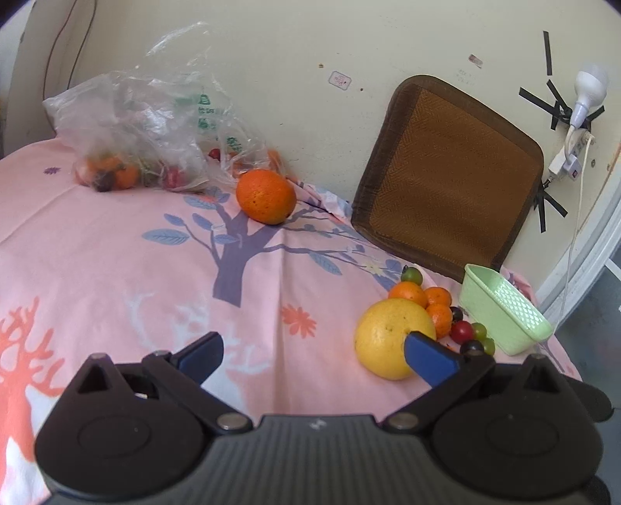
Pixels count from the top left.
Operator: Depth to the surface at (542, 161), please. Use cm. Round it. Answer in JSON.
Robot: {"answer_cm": 45}
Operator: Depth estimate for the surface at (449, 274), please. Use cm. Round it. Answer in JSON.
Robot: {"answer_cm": 49}
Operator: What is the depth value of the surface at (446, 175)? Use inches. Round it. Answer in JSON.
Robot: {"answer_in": 19}
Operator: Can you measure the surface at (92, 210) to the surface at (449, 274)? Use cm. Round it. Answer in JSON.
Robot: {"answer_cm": 54}
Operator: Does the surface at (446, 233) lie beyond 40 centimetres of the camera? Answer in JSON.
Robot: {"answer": true}
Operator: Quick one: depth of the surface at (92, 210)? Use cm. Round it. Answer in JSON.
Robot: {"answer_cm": 22}
